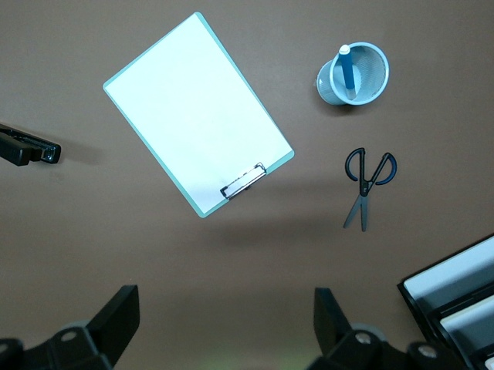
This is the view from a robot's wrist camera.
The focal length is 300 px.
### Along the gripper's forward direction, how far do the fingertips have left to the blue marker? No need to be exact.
290 millimetres.

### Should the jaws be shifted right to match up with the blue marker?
Yes.

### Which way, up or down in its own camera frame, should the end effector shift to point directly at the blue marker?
Up.

